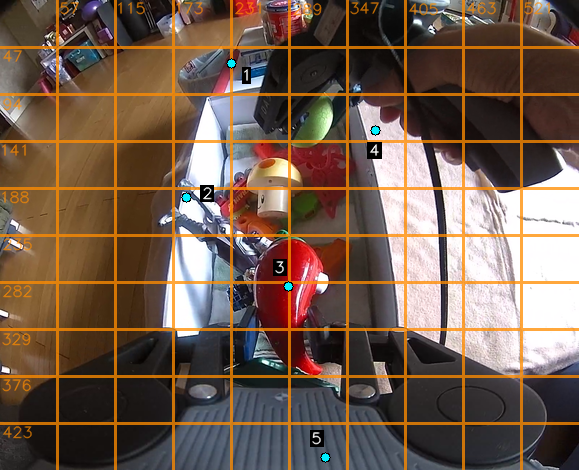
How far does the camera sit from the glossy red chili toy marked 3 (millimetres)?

about 129 mm

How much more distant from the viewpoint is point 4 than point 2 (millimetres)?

about 130 mm

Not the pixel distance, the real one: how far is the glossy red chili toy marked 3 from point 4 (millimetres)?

about 379 mm

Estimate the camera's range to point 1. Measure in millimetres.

about 561 mm

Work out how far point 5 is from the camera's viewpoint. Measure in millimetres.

about 40 mm

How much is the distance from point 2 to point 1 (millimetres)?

about 516 mm

